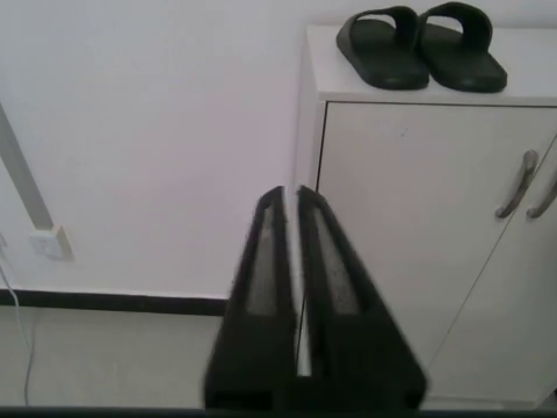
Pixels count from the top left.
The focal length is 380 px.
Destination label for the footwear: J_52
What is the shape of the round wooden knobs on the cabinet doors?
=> They are curved metallic handles, not round wooden knobs.
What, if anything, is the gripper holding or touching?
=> Nothing visible.
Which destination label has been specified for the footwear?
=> J_52
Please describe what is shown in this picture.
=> A dark gripper is seen in front of a white wall and a white cabinet, with a pair of dark slippers resting on top of the cabinet.
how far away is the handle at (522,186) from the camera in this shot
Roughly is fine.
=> 359 mm
